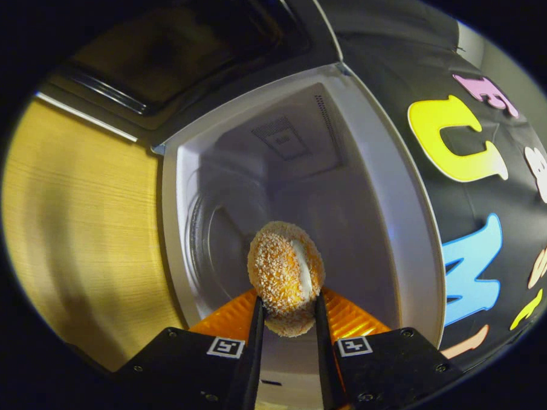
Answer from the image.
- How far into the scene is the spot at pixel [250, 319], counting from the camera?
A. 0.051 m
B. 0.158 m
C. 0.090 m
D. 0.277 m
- C
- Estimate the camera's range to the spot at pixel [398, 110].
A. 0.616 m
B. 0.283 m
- B
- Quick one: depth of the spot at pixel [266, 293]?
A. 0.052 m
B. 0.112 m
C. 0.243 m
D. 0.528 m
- B
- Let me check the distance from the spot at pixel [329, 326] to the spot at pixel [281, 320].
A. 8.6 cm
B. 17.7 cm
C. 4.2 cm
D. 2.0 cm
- C
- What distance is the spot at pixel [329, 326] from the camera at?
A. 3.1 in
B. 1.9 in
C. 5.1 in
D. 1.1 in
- A
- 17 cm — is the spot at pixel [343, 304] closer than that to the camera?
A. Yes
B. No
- A
